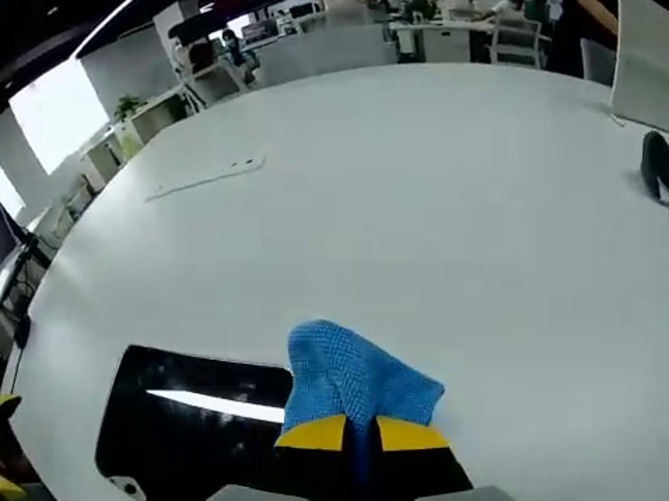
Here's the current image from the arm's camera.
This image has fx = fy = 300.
What is the Euclidean distance between the cleaning cloth located at x=354, y=379 and the point at x=504, y=56?
Measured in 3D, the distance from the cleaning cloth located at x=354, y=379 to the point at x=504, y=56 is 120.0 inches.
Depth-wise, how much farther is the point at x=97, y=346 than the point at x=297, y=430?
The extra depth of the point at x=97, y=346 over the point at x=297, y=430 is 8.0 inches.
What's the range from the camera to the cleaning cloth located at x=354, y=379?
The depth of the cleaning cloth located at x=354, y=379 is 4.3 inches.
Depth estimate for the point at x=342, y=168, please.
In camera coordinates, the point at x=342, y=168 has a depth of 15.6 inches.
Length of the straight line joining the point at x=297, y=430 and the point at x=97, y=346?
In the real scene, the point at x=297, y=430 and the point at x=97, y=346 are separated by 14.9 inches, point to point.
